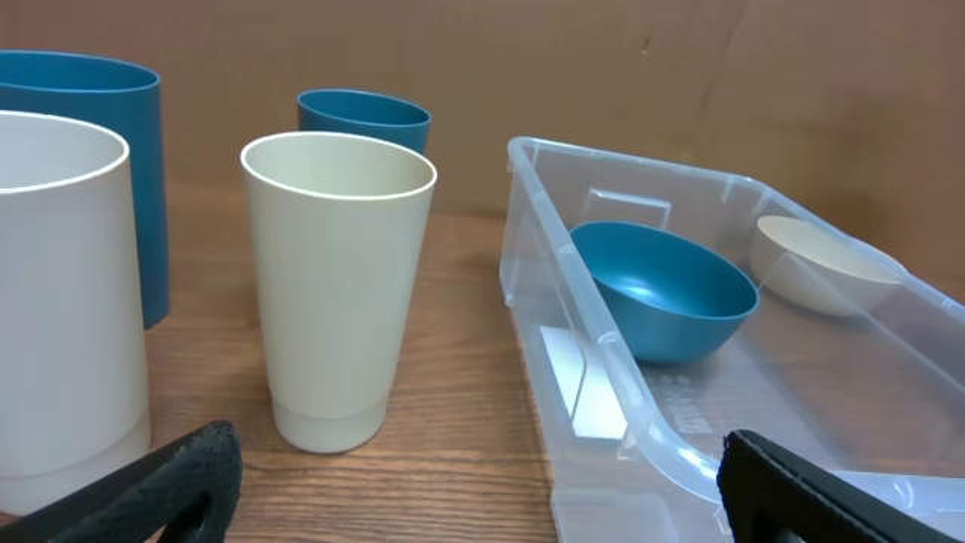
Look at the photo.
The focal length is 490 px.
Horizontal centring requires the blue cup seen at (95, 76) to move toward the right.
toward the cream tumbler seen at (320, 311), the camera-relative depth direction for the container seen at (839, 383): closer
Pushing the cream tumbler to the white bowl seen at (833, 279) moves it, in depth from the camera, farther
The way the blue cup must go, vertically in the frame, to land at the container seen at (839, 383) is down.
Moving the cream tumbler over to the container seen at (839, 383) requires a horizontal shift in the frame to the right.
Moving the cream tumbler over to the white bowl seen at (833, 279) requires a horizontal shift in the frame to the right.
